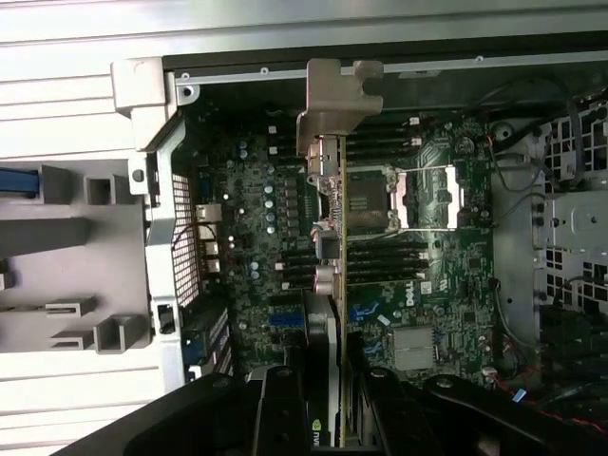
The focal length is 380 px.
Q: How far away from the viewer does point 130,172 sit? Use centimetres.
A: ~25.2cm
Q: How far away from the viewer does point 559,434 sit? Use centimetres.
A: ~7.8cm
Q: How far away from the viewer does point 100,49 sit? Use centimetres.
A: ~39.4cm
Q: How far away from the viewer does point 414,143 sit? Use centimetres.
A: ~37.2cm
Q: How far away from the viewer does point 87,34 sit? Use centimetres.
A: ~39.3cm
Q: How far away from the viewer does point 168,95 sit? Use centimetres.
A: ~23.6cm
